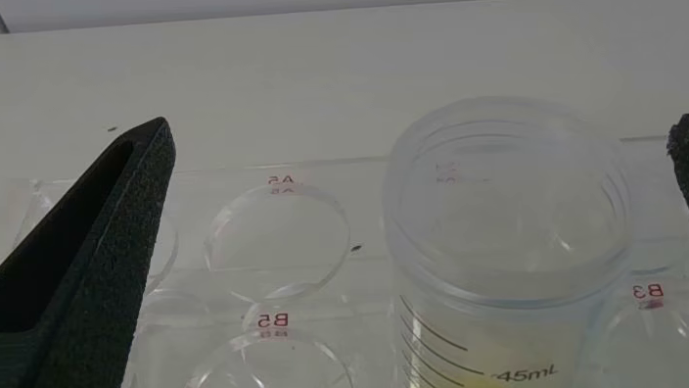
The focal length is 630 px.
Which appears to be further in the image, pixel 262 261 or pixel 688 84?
pixel 688 84

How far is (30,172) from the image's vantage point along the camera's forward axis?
0.265m

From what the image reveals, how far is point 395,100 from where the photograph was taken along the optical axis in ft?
0.912

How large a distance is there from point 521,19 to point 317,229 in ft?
0.528

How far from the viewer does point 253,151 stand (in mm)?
264

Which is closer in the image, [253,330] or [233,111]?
[253,330]

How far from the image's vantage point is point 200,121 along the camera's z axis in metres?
0.278

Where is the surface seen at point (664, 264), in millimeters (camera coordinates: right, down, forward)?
(108, 24, 209)

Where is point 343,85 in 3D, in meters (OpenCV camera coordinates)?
(0.000, -0.050, 0.287)

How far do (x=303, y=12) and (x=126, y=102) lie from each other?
0.101 meters

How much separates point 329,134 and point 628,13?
0.170 m

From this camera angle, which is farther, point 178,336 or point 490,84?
point 490,84

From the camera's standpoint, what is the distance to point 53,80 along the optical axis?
0.998 ft

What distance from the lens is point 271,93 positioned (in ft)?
0.941

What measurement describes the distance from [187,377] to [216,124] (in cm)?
11.6

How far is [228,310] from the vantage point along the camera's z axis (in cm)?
21.4

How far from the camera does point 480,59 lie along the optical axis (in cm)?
29.2

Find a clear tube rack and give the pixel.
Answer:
(273, 241)
